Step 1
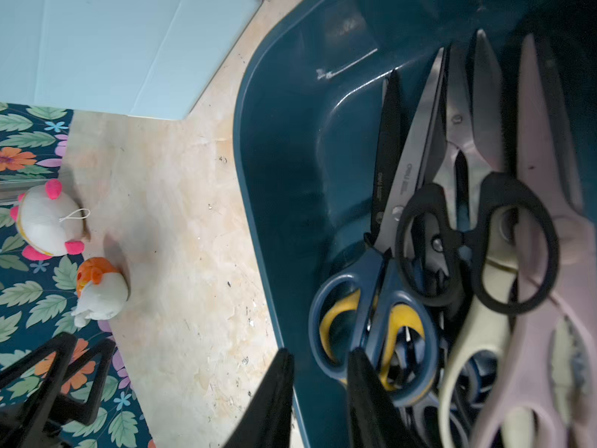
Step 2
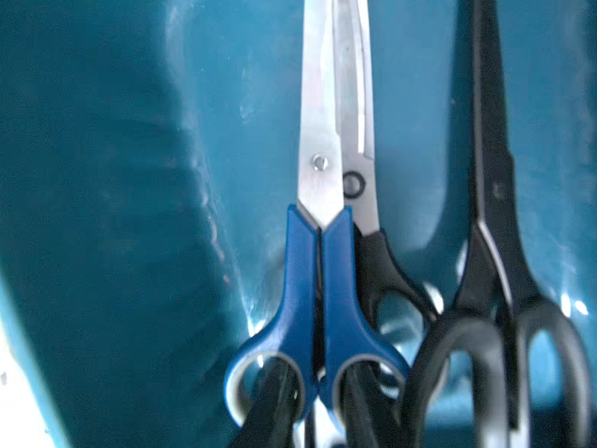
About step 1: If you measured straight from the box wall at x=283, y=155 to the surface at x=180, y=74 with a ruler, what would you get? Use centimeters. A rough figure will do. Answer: ~12 cm
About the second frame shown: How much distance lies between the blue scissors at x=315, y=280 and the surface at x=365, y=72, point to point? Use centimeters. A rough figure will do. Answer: ~7 cm
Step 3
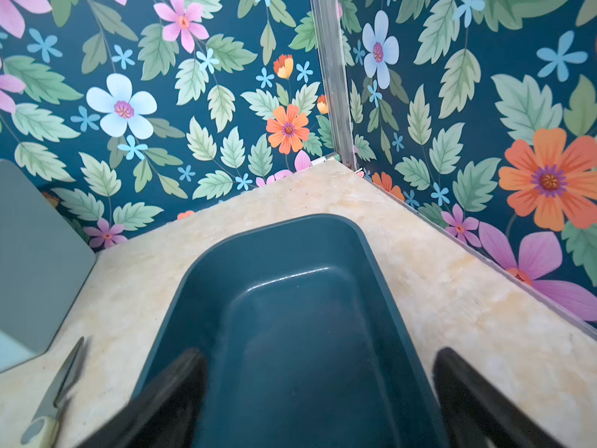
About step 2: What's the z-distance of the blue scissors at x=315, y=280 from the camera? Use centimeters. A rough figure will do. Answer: ~9 cm
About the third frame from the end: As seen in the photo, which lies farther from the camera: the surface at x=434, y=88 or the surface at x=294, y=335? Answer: the surface at x=294, y=335
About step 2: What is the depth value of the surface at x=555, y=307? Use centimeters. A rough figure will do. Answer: ~8 cm
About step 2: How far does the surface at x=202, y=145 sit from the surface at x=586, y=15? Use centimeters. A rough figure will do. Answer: ~14 cm
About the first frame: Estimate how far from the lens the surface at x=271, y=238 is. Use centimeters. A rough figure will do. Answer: ~14 cm
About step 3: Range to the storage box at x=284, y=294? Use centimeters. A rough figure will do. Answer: ~27 cm
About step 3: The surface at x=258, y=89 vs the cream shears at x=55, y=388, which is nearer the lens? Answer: the cream shears at x=55, y=388
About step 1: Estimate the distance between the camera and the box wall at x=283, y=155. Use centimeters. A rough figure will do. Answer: ~15 cm
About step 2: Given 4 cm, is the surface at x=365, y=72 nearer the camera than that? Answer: nope
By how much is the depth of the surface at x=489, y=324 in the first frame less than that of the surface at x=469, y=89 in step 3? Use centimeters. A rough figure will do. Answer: 15 cm
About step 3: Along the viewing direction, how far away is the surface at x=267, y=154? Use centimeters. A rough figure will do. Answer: ~50 cm
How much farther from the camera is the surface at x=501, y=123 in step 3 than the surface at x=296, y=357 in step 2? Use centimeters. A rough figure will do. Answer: 16 cm
